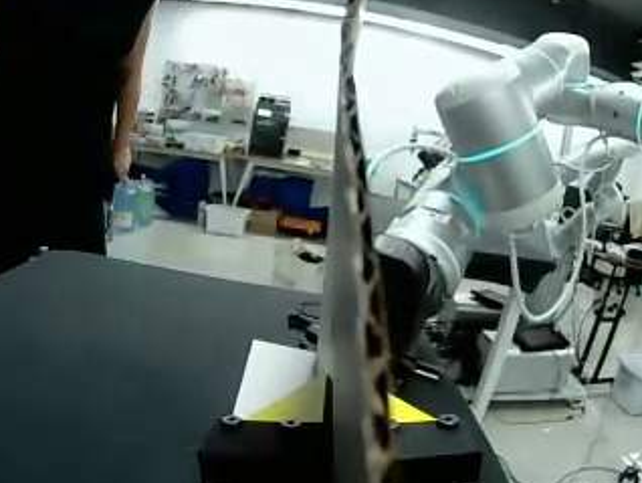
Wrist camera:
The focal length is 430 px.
**Is the spot at pixel <600, 332> less than 1.2 metres out from the lens? (Y/N)**
N

**What's the camera's distance to the spot at pixel <271, 241>?**
roughly 4.11 metres

**Please determine how far apart the spot at pixel <570, 314> and the spot at pixel <11, 453> are.**
roughly 2.41 metres

**What's the distance to the spot at pixel <570, 314> from the camera position?**
roughly 2.02 metres

**Which sits closer to the camera, the spot at pixel <315, 237> or the spot at pixel <11, 453>, in this frame?**
the spot at pixel <11, 453>

